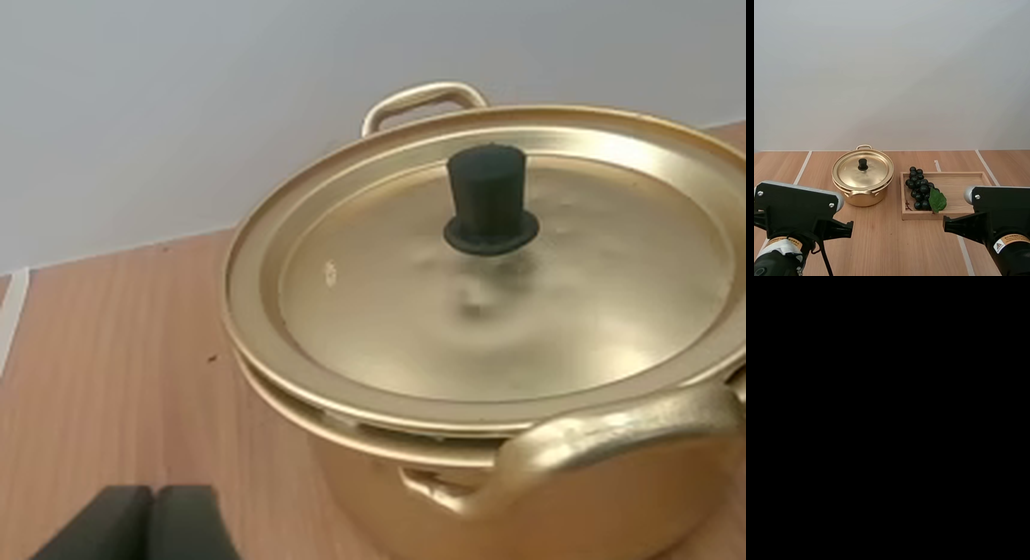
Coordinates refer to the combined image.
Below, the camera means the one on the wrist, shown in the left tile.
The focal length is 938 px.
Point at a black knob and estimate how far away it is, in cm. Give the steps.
Location: (490, 200)
Endpoints: (491, 143), (491, 256)
Size in the image = 256 − 143 = 113 px
True size ≈ 3.3 cm
Depth = focal length × true size / size in the image = 938 × 3.3 / 113 = 27.4 cm
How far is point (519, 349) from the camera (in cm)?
23.9
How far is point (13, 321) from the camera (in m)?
0.47
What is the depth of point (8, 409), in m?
0.40
